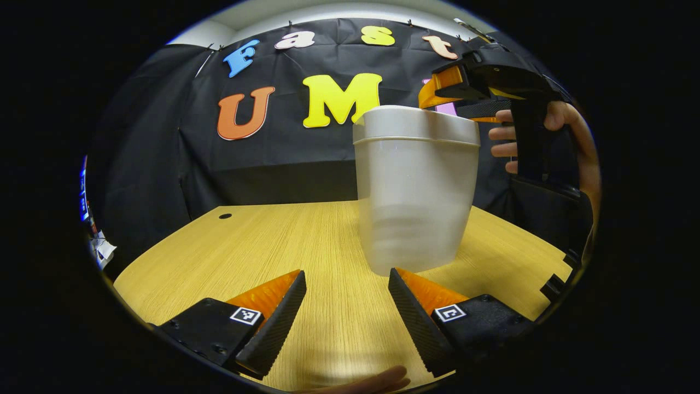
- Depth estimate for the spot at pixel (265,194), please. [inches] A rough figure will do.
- Around 25 inches.
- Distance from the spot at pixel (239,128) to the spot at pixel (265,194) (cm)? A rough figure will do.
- Around 35 centimeters.
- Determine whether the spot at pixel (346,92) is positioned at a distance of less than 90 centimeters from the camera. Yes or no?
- Yes.
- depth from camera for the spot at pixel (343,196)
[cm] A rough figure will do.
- Around 66 centimeters.
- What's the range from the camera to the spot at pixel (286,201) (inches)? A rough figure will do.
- Around 26 inches.
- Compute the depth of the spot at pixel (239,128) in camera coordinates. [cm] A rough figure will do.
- Around 57 centimeters.
